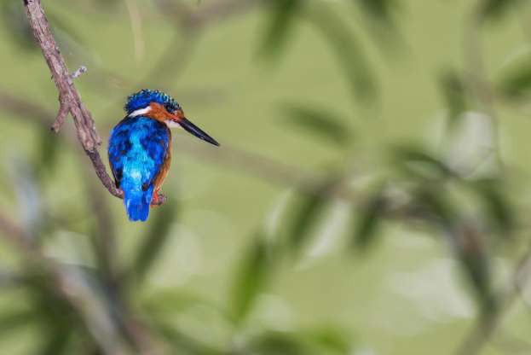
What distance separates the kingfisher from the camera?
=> About 100.6 centimetres.
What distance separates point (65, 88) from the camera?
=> About 79.4 centimetres.
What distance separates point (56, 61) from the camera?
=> About 79.9 centimetres.
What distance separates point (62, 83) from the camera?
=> About 79.4 centimetres.
